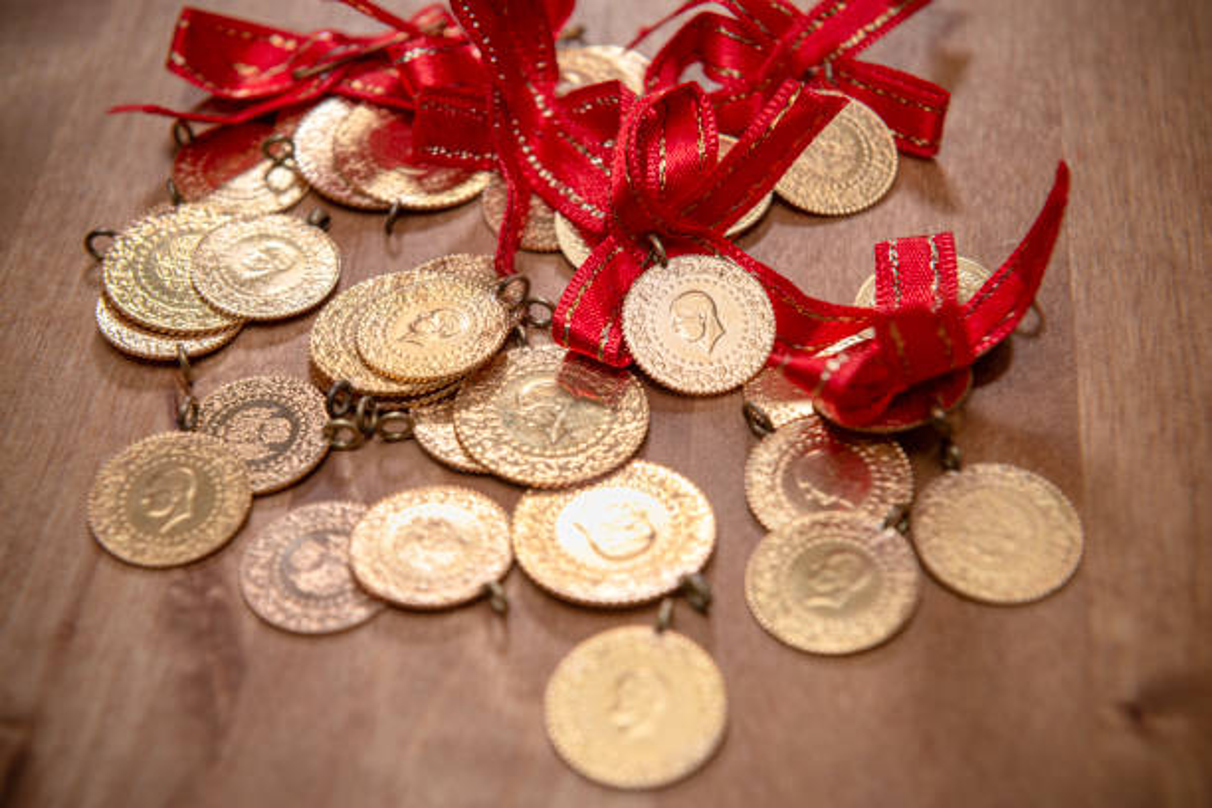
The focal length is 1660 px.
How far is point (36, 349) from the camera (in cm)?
19.3
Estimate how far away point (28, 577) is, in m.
0.173
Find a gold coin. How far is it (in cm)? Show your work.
Position in the image: (614, 535)
Endpoints: (513, 551), (713, 521)
Span in pixels = sqrt((713 - 513)^2 + (551 - 521)^2) = 202 px
Actual span ≈ 2.1 cm
Depth = focal length * actual span / span in pixels = 1660 * 2.1 / 202 = 17.3 cm
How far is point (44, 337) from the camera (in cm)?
19.4
